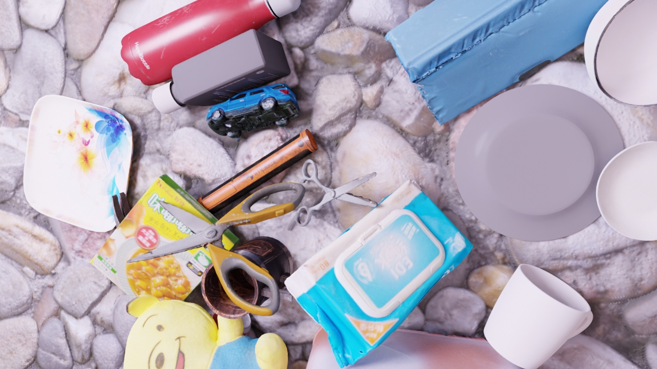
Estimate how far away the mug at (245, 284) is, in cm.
59.2
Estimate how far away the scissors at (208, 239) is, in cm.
54.4
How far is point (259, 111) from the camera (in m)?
0.582
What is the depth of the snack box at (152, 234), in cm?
63.2
